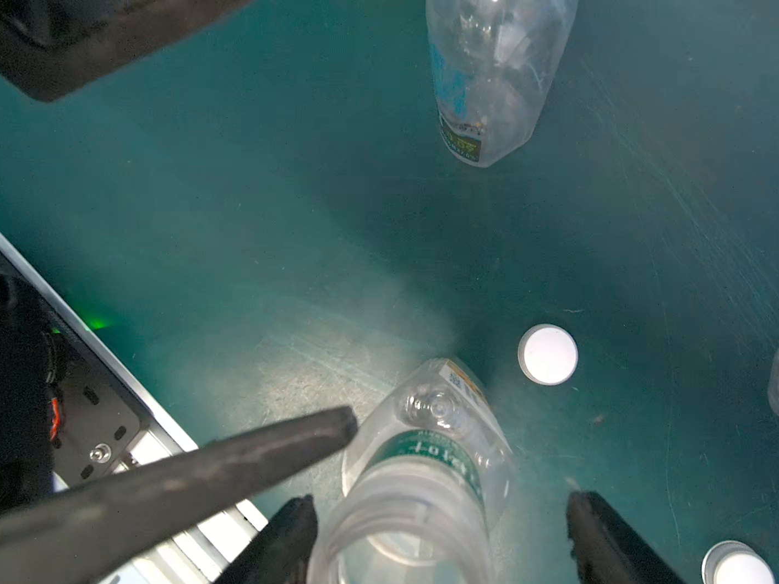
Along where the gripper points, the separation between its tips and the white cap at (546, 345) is 0.17 metres.
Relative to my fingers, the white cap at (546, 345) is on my right.
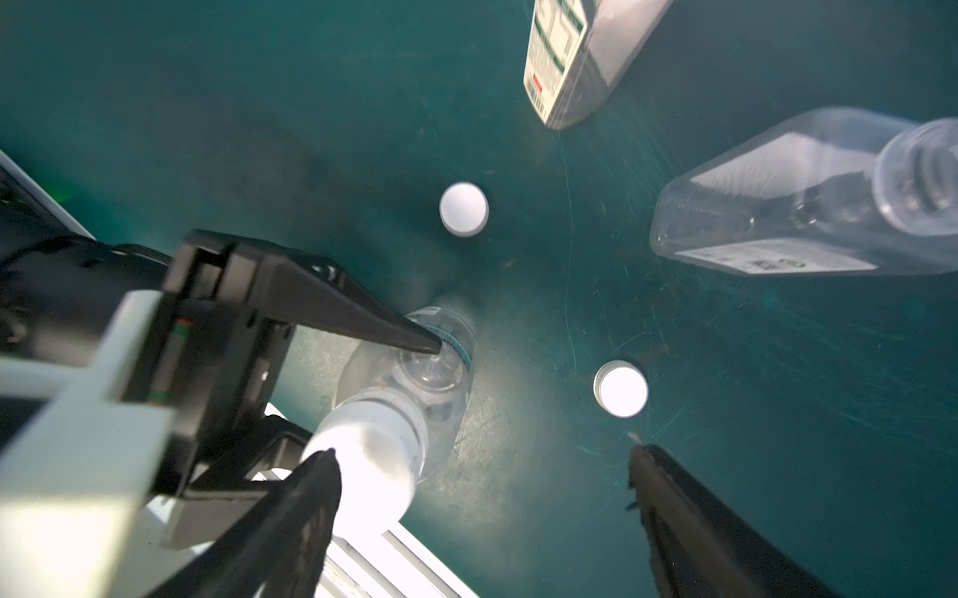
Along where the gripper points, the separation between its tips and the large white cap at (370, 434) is 0.01 metres.
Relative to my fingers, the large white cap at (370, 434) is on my left.
